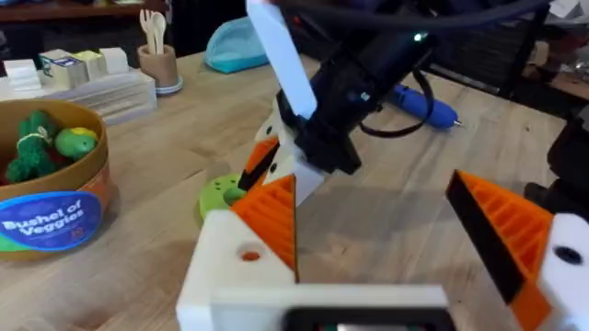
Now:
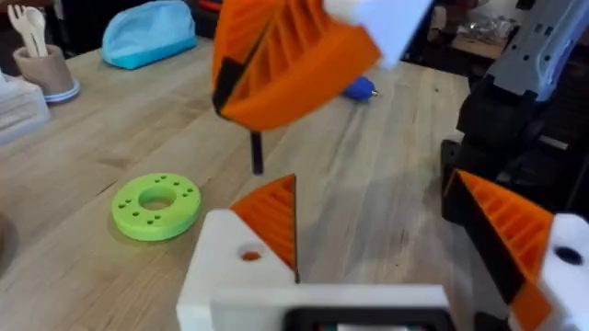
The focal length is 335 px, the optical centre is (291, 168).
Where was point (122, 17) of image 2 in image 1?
[227, 26]
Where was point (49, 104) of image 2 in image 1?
[157, 95]
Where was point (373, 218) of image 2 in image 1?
[439, 248]
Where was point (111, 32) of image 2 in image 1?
[215, 39]
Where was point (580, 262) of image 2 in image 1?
on the gripper
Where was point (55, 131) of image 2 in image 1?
[159, 119]
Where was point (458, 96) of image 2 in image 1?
[552, 138]
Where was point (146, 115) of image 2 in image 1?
[234, 115]
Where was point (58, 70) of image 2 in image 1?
[169, 67]
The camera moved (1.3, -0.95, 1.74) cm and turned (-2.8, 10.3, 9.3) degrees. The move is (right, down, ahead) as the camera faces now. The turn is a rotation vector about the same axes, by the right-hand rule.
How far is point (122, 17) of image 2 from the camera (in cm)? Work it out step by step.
Match in image 1: (227, 26)
Lens distortion: small
Corrected for the turn = (227, 26) rotated by (2.8, -10.3, -9.3) degrees = (134, 15)
Shift in x = 134 − 122 = 12 px
Pixels from centre = 134 − 291 = -157 px
Depth = (focal length × move right − pixels from centre × move ahead) / shift = (335 × 1.3 − (-157) × 1.74) / 12 = (435.5 − (-273.18)) / 12 = 708.68 / 12 = 59.1 cm
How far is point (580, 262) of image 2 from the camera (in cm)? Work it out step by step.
Match in image 1: it moves with the camera, so can't triangulate
Depth ≈ 10.7 cm
